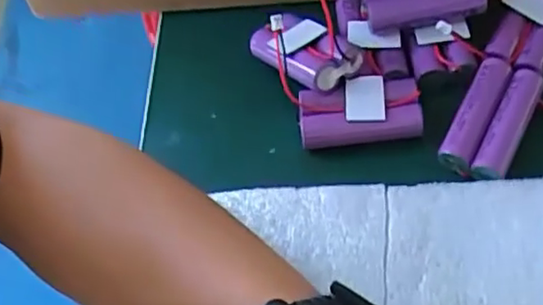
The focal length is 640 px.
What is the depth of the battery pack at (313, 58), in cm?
36.3
